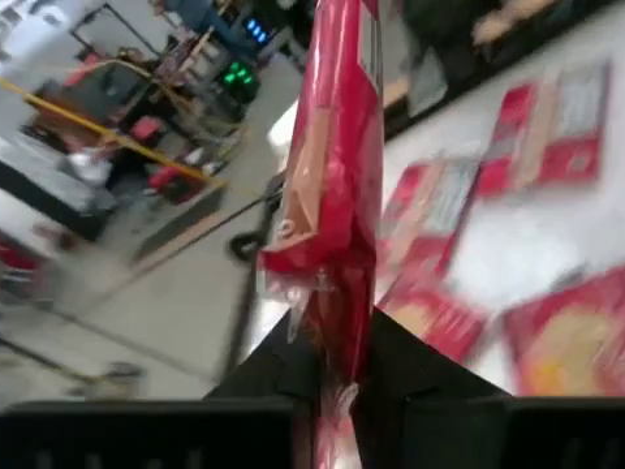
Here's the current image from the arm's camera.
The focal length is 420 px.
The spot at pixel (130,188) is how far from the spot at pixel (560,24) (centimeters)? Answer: roughly 466.1cm
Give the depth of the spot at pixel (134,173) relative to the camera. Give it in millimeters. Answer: roughly 4513mm
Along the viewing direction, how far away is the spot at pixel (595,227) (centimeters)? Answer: roughly 33.2cm
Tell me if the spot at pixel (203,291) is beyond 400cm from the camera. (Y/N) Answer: N
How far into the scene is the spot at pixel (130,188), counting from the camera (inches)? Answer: roughly 179.2in
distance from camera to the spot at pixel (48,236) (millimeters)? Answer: roughly 4474mm
